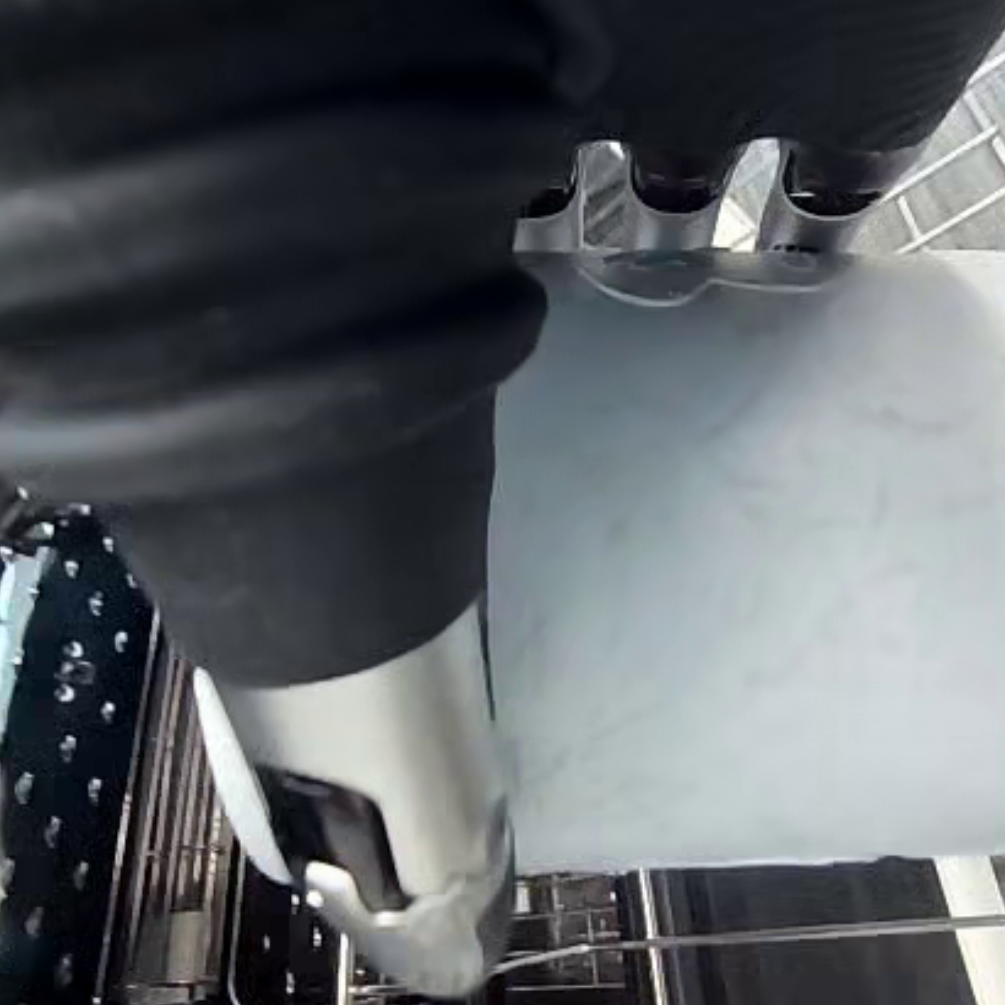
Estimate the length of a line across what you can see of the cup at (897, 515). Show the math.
Physical span ~ 7.8 cm
Edge pixels: (896, 256), (900, 854)
Apparent span = sqrt((900 - 896)**2 + (854 - 256)**2) = 598 px
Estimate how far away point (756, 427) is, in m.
0.087
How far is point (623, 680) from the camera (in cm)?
8.4
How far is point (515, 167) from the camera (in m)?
0.054
